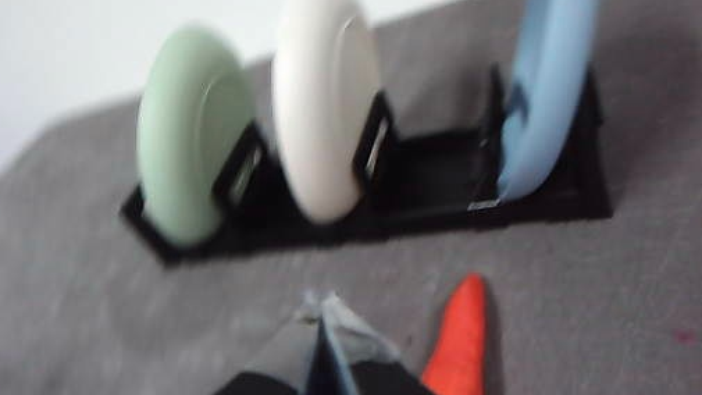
Would you say the green plate seen at (189, 146) is left or right of the gripper? Left
what in-plane offset gets the end effector aligned with the carrot seen at (460, 345) in the wrist cam view Right by 8.2 cm, then down by 14.4 cm
The black plate rack seen at (423, 188) sits on which side of the fingers, left or right? Right
I need the approach-axis distance from the fingertips to the carrot seen at (460, 345). 19.5 cm
